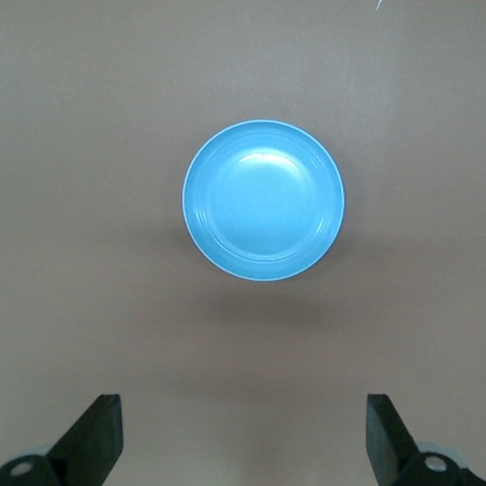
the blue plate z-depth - 52.2 cm
